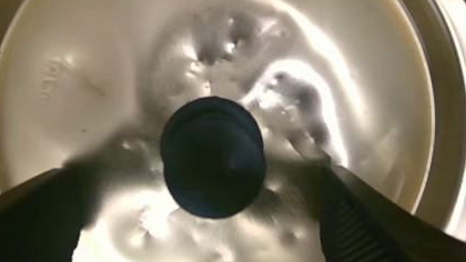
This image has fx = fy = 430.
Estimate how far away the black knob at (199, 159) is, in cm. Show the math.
Physical size: about 2.3 cm
Edges: (163, 165), (264, 149)
Size in pixels = sqrt((264 - 163)^2 + (165 - 149)^2) = 102 px
Distance = focal length * physical size / size in pixels = 430 * 2.3 / 102 = 9.7 cm
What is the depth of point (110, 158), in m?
0.121
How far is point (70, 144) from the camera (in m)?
0.121
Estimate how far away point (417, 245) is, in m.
0.070
